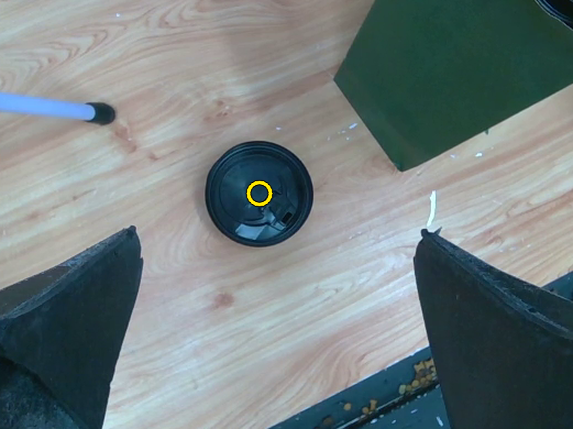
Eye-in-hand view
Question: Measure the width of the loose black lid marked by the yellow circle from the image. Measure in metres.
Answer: I'd say 0.092 metres.

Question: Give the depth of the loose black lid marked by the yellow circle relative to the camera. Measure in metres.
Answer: Its depth is about 0.416 metres.

